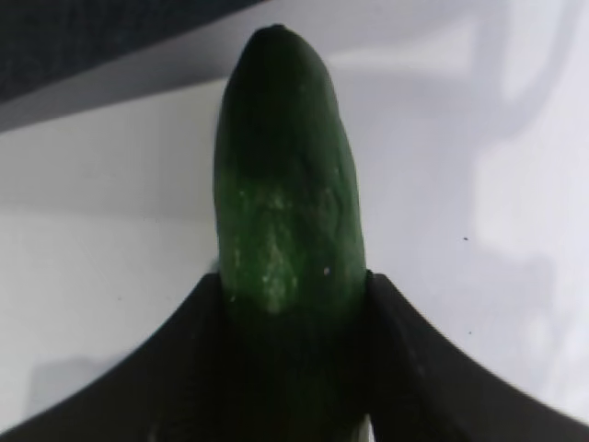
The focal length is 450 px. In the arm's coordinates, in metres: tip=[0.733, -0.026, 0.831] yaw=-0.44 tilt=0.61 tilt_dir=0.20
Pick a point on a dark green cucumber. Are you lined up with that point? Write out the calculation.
Dark green cucumber: pixel (286, 203)
Where the gripper would land if it went straight down: (264, 285)
Offset right in the picture ≈ -0.015 m (as if seen from straight overhead; perspective puts the point's pixel right of the landing spot)
Offset up in the picture ≈ 0.028 m
Picture right, in the arm's axes = (cos(yaw), sin(yaw)) = (cos(-0.44), sin(-0.44)) = (0.905, -0.426)
Picture up, in the arm's axes = (-sin(yaw), cos(yaw)) = (0.426, 0.905)
Move = offset right × picture right + offset up × picture up = -0.015 × (0.905, -0.426) + 0.028 × (0.426, 0.905) = (-0.002, 0.032) m
Target = tip + move = (0.733, -0.026) + (-0.002, 0.032) = (0.731, 0.006) m
Distance to move = √((-0.002)² + 0.032²) = 0.032 m
Lined up (within 0.02 m)? 0.032 ≥ 0.02, so no
